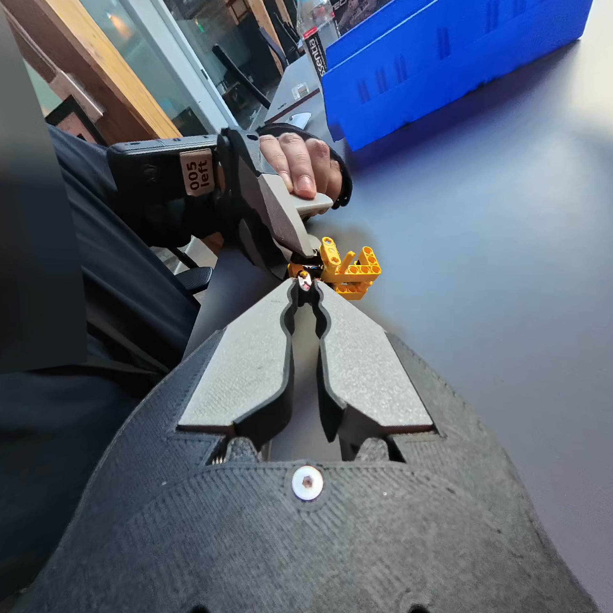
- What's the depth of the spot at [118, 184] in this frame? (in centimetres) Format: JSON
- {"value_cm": 19.5}
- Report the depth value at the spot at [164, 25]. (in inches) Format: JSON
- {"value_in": 139.4}
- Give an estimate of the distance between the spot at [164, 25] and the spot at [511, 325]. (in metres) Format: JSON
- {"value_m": 5.553}
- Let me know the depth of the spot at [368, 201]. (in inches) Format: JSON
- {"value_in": 11.5}
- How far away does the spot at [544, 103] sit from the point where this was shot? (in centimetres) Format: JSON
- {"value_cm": 25.0}
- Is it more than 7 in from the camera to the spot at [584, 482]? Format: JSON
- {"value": false}
